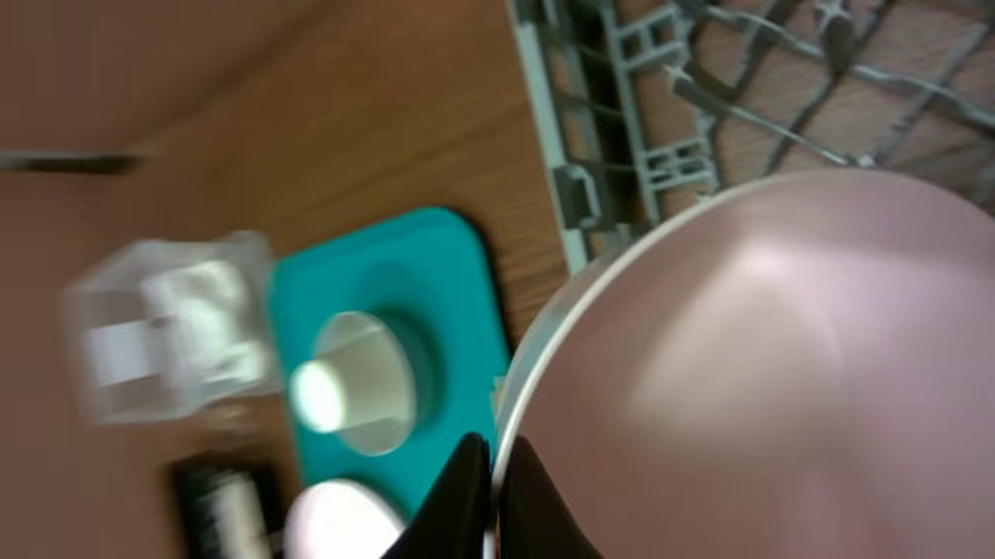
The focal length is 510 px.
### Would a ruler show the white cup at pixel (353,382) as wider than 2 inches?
yep

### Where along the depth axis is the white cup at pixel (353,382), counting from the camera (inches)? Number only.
14.6

